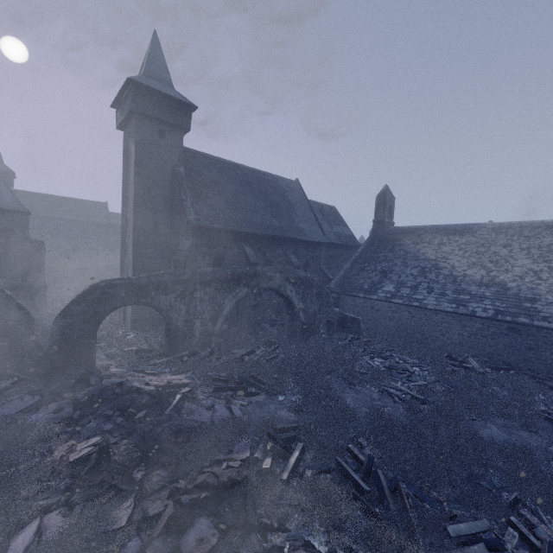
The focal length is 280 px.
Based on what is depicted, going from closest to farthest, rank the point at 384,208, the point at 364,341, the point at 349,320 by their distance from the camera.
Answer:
the point at 364,341, the point at 349,320, the point at 384,208

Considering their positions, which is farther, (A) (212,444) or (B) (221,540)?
(A) (212,444)

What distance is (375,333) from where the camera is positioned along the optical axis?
21000mm

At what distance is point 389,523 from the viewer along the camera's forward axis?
5527mm

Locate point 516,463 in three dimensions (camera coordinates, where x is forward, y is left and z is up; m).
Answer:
(7.31, -6.34, -4.95)

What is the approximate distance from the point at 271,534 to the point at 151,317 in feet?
51.4

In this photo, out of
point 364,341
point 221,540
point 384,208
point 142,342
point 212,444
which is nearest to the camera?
point 221,540

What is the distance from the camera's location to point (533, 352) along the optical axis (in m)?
14.3

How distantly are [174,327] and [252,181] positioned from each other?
15.2 m

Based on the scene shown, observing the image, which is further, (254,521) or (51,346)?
(51,346)

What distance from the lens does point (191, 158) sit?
2052 cm

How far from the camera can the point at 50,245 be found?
32156 millimetres

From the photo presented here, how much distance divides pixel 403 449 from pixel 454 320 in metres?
12.0

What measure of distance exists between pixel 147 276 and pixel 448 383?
47.6 ft

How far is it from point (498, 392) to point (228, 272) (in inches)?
543

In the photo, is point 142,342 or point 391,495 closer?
point 391,495

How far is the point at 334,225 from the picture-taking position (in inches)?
1145

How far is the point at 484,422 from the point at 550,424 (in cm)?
258

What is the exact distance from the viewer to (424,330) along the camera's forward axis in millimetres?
18344

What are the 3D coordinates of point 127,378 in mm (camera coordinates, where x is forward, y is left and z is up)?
(10859, 5854, -3987)

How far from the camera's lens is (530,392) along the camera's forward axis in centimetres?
1212

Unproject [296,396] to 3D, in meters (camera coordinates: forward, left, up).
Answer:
(10.90, -0.80, -4.72)

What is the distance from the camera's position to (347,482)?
20.9 ft
